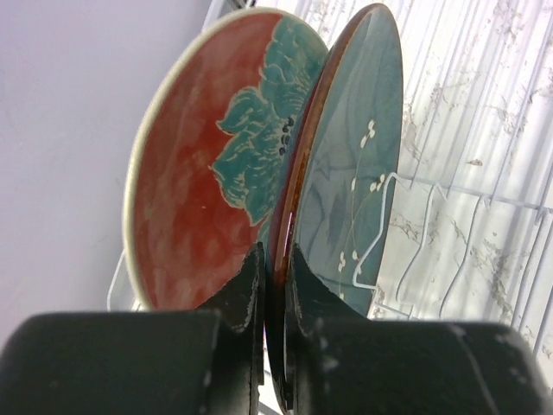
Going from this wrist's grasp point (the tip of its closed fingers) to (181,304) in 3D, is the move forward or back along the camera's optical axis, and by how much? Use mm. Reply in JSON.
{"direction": "forward", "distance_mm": 35}

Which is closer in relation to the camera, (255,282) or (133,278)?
(255,282)

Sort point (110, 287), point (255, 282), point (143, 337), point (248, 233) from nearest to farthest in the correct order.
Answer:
point (143, 337) < point (255, 282) < point (248, 233) < point (110, 287)

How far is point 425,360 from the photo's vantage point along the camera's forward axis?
31 millimetres

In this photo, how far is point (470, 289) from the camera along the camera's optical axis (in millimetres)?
276

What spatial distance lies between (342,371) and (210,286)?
0.19 metres

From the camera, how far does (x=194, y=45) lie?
14.7 cm

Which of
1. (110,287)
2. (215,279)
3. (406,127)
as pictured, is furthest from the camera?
(110,287)

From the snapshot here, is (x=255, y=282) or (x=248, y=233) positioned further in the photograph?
(x=248, y=233)

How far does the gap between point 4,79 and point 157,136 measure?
225mm

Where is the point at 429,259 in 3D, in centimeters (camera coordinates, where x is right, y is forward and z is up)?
(12.8, 29.2, -4.4)

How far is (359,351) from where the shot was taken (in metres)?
0.03

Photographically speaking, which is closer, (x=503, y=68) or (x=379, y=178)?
(x=379, y=178)

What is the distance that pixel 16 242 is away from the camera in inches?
12.45

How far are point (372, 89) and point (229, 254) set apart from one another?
0.14 m

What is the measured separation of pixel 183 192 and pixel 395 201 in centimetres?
20.5

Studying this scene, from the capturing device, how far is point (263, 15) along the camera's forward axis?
177mm

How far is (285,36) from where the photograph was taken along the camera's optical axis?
0.20 m

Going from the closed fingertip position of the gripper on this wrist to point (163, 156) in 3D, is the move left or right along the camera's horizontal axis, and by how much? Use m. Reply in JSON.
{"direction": "left", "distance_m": 0.052}

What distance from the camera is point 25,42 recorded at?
0.905ft

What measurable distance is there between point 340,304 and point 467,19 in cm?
34.3

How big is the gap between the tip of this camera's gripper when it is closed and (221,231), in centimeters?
7.7

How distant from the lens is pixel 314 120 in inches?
4.15

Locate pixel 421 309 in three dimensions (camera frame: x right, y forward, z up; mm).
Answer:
(119, 288, -87)

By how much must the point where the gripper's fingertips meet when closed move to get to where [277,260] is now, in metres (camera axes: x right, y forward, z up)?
(0.000, -0.043, 0.002)

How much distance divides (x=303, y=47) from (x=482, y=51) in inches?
7.45

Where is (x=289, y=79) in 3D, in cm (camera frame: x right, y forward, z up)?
(0.5, 22.9, 8.7)
